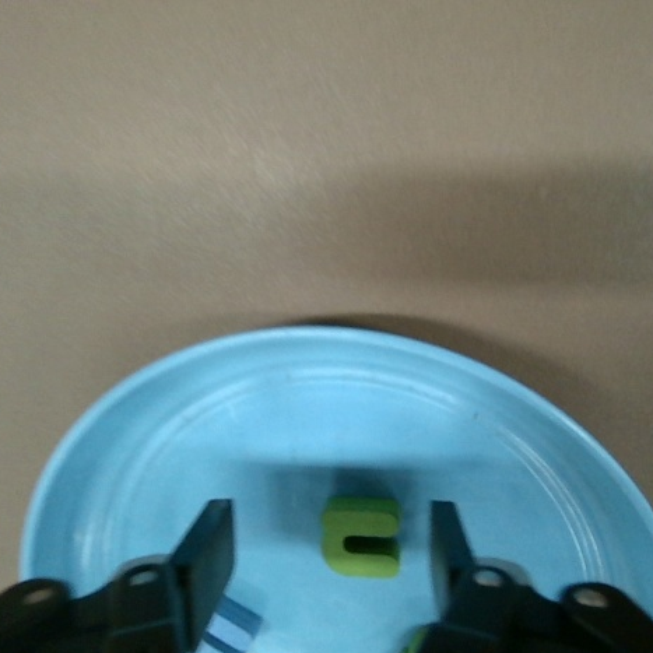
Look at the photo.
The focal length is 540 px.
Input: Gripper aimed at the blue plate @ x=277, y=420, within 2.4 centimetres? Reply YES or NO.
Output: NO
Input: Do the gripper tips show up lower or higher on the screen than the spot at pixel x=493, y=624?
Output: higher
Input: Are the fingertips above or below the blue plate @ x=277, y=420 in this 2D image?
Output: below
